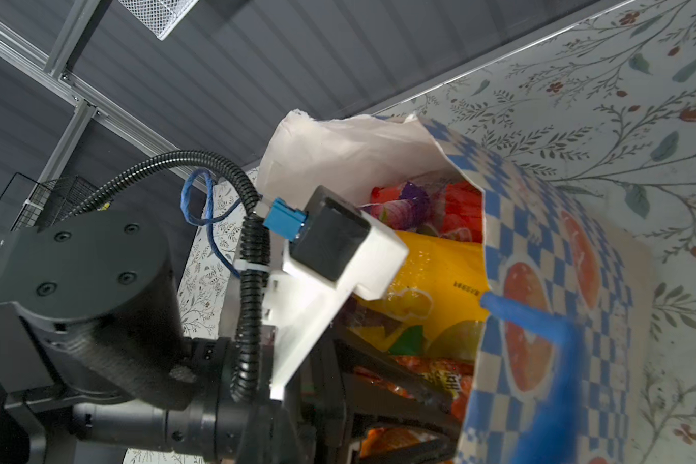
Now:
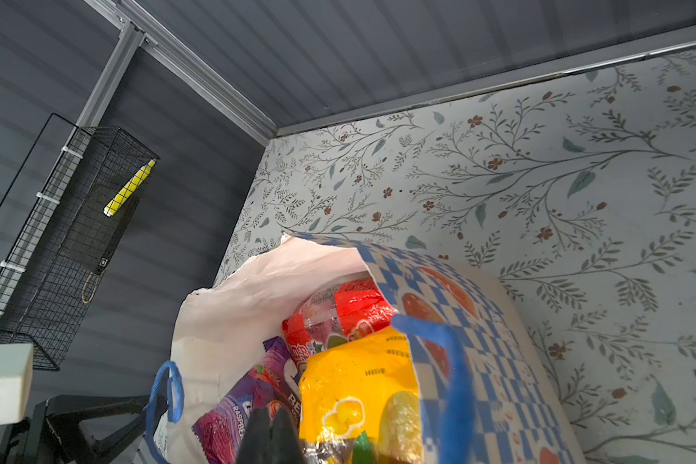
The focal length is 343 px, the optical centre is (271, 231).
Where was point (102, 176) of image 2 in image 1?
[60, 221]
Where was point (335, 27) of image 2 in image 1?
[246, 88]
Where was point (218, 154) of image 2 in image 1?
[167, 203]
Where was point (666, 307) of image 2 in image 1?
hidden
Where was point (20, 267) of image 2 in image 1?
out of view
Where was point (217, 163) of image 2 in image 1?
[166, 210]
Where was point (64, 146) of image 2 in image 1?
[26, 200]
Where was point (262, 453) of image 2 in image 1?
on the gripper
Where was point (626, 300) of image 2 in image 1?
hidden
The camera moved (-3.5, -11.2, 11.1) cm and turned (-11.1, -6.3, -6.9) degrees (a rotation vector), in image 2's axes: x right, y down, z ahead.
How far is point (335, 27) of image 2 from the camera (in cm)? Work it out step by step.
In image 1: (246, 88)
Lens distortion: small, but non-square pixels can throw off triangulation
Depth ≈ 54.0 cm
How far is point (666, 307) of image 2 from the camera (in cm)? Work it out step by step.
In image 1: hidden, so can't triangulate
Depth ≈ 28.4 cm
